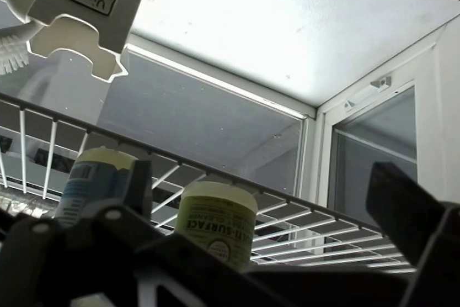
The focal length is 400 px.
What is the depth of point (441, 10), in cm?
53.7
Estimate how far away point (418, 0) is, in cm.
53.2
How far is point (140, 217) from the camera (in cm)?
12.1
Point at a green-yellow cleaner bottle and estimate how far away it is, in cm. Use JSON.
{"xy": [217, 217], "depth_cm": 32.2}
